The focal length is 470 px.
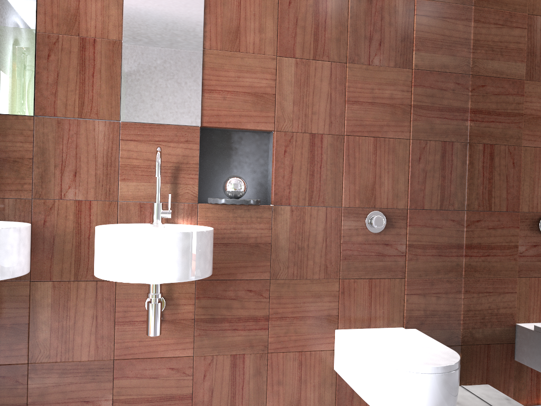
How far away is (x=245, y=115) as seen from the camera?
6.48ft

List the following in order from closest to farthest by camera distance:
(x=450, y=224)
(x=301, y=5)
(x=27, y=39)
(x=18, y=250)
1. (x=18, y=250)
2. (x=27, y=39)
3. (x=301, y=5)
4. (x=450, y=224)

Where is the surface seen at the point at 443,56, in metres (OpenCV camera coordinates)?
(0.80, -0.67, 2.16)

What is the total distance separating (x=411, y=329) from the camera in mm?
2030

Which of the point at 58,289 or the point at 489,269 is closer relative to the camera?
the point at 58,289

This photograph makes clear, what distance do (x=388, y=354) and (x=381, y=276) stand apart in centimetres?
49

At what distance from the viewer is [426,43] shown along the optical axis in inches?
84.1

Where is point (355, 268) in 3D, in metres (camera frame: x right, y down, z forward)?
(0.38, 0.29, 2.09)

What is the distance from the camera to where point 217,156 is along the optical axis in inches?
81.4

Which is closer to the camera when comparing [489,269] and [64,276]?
[64,276]

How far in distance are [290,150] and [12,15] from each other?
1.19 m

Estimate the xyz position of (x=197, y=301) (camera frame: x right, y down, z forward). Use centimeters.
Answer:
(-30, 41, 195)

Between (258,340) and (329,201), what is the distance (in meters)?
0.67

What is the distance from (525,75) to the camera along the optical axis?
185 cm

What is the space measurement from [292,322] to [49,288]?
1.00m

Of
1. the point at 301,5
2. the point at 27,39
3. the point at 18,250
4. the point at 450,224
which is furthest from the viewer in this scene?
the point at 450,224

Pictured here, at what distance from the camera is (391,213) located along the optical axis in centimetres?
212

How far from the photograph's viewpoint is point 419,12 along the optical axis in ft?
6.97

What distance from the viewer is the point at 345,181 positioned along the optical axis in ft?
6.80

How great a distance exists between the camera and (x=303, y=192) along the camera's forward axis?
2.04m

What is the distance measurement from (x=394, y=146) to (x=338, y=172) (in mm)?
294

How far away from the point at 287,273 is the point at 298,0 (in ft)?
3.85

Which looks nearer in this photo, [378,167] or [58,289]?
[58,289]
